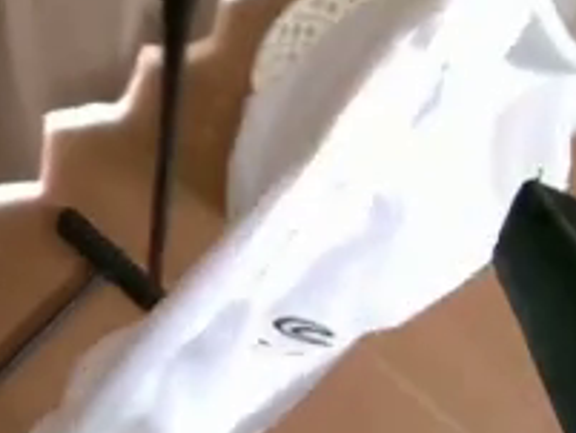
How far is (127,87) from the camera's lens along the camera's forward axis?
148.7 cm

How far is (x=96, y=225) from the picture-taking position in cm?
147.0

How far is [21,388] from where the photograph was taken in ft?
4.406

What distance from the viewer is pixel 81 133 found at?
1.536 m

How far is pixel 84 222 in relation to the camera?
1.452 m

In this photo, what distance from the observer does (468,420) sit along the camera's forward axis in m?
1.455

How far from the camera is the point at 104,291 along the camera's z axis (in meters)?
1.424

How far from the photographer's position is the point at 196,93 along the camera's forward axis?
159.9 cm
